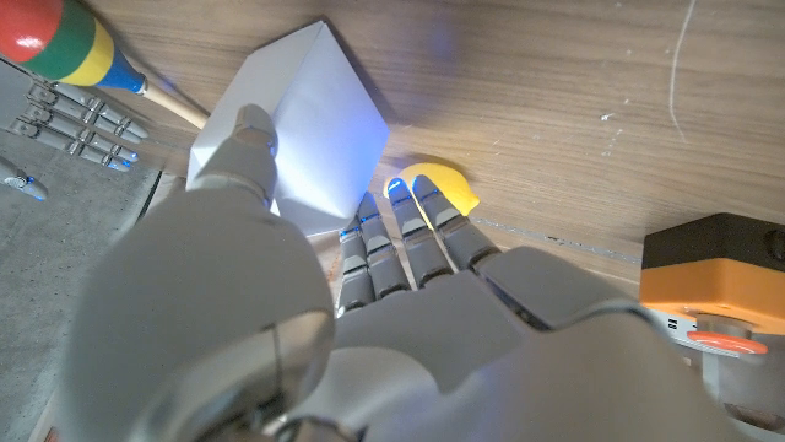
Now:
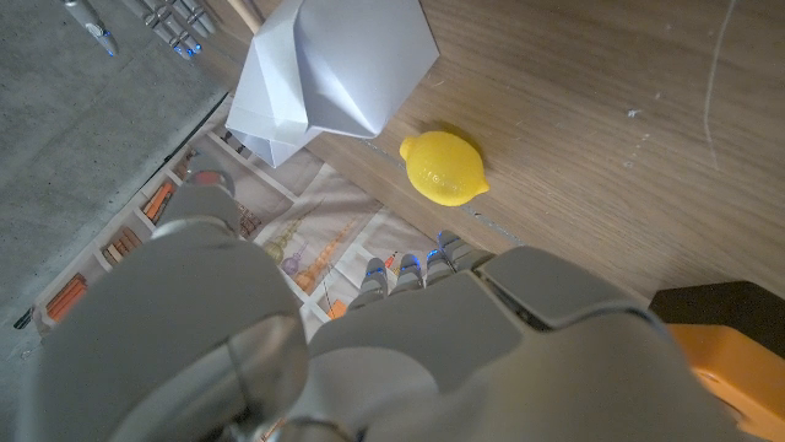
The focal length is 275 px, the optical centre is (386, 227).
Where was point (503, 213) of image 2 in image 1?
[490, 210]
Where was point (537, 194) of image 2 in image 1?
[522, 190]
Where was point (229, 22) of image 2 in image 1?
[153, 113]
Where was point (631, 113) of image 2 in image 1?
[604, 117]
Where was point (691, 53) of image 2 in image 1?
[652, 67]
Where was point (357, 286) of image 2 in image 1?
hidden
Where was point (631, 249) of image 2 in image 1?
[617, 212]
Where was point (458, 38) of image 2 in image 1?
[423, 89]
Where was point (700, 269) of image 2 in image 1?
[681, 212]
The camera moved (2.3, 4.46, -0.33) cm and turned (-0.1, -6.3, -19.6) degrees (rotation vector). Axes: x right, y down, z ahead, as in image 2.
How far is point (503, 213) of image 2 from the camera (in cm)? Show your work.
In image 1: (490, 210)
Lens distortion: small
With the camera's turn undone = (490, 210) rotated by (0.1, 6.3, 19.6) degrees = (525, 252)
Disparity in y = 252 - 213 = 39 px
Pixels from centre = 252 - 227 = 25 px
Depth = (focal length × move down - pixels from centre × move ahead) / disparity = (275 × 4.46 - 25 × (-0.33)) / 39 = (1226.5 - (-8.25)) / 39 = 1234.75 / 39 = 31.7 cm
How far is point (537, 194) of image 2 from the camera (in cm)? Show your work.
In image 1: (522, 190)
Lens distortion: small
With the camera's turn undone = (522, 190) rotated by (0.1, 6.3, 19.6) degrees = (567, 243)
Disparity in y = 243 - 194 = 49 px
Pixels from centre = 243 - 227 = 16 px
Depth = (focal length × move down - pixels from centre × move ahead) / disparity = (275 × 4.46 - 16 × (-0.33)) / 49 = (1226.5 - (-5.28)) / 49 = 1231.78 / 49 = 25.1 cm
